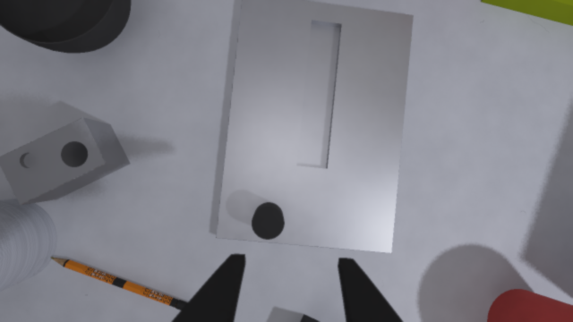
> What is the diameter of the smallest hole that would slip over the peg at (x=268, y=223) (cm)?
2.6 centimetres.
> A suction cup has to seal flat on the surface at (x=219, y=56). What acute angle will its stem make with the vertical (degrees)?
0°.
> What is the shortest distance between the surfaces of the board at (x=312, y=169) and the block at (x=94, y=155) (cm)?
8.3 centimetres.
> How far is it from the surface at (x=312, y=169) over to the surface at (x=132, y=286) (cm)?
18.5 centimetres.
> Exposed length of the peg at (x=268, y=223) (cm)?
2.4 centimetres.
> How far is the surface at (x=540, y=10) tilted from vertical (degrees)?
0°.
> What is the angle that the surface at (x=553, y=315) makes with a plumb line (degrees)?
9°.
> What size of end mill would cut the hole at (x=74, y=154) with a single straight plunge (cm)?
2.0 centimetres.
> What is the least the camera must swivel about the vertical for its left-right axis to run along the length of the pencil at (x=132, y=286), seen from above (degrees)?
22°.
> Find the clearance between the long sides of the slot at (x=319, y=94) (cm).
2.8 centimetres.
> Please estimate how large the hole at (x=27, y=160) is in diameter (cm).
1.2 centimetres.
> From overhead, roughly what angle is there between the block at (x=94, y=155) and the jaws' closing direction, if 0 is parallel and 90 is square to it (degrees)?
28°.
